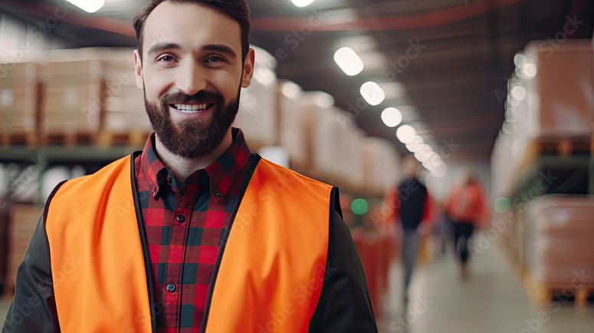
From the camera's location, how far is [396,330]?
17.1ft

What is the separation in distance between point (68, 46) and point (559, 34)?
8.32m

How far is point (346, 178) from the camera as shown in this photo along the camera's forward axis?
9672 millimetres

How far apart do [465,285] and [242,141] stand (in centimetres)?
761

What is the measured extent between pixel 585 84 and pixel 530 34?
4.54 meters

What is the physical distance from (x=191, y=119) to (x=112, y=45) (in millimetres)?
7250

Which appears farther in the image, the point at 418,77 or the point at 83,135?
the point at 418,77

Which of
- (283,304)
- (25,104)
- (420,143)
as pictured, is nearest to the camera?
(283,304)

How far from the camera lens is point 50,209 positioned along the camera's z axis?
67.0 inches

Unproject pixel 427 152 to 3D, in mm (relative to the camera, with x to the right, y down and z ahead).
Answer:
(7116, -774, 31190)

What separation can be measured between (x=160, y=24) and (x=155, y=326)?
0.86 meters

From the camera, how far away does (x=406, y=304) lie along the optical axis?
20.9 ft

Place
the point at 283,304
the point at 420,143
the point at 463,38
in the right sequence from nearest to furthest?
1. the point at 283,304
2. the point at 463,38
3. the point at 420,143

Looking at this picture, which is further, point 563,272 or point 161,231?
point 563,272

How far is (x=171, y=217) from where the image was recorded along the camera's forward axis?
1.72 meters

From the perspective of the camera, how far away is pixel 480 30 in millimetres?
10367

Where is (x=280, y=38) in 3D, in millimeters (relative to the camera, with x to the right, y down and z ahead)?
(-289, -2324, 10541)

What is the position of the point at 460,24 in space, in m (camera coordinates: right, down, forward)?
(2.73, -2.37, 9.53)

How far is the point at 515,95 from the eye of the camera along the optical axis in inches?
359

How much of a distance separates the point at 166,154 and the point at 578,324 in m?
4.95

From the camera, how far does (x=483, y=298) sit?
7.34 metres

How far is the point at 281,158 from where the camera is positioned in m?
3.87

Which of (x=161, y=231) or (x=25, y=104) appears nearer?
(x=161, y=231)
